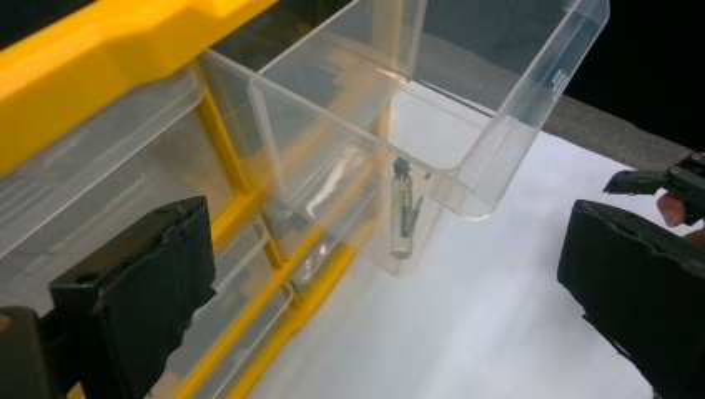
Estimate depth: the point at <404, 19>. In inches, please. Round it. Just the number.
7
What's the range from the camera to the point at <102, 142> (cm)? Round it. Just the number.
10
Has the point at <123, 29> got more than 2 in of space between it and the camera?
Yes
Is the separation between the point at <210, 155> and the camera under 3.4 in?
No
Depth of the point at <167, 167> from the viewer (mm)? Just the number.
135
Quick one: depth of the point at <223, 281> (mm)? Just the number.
179
